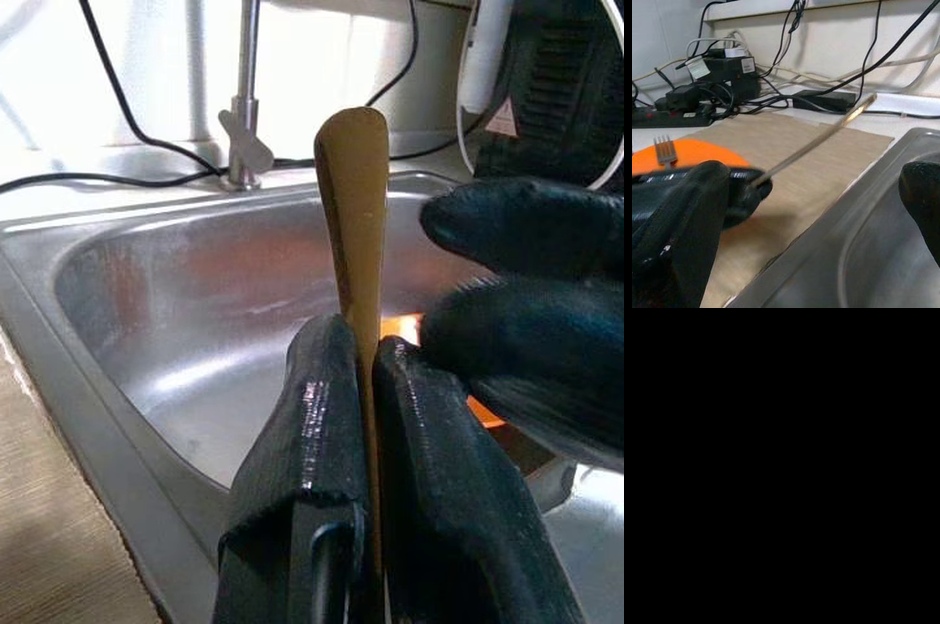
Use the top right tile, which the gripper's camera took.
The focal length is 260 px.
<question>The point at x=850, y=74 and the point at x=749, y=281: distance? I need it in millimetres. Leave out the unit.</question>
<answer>444</answer>
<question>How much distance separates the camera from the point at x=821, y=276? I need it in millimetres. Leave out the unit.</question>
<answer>191</answer>
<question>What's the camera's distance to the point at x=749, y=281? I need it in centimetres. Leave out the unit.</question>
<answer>19.4</answer>
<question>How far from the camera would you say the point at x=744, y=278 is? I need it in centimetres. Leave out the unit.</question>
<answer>19.8</answer>
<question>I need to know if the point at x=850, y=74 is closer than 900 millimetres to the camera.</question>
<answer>yep</answer>
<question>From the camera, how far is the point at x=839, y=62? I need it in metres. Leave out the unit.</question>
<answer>0.535</answer>
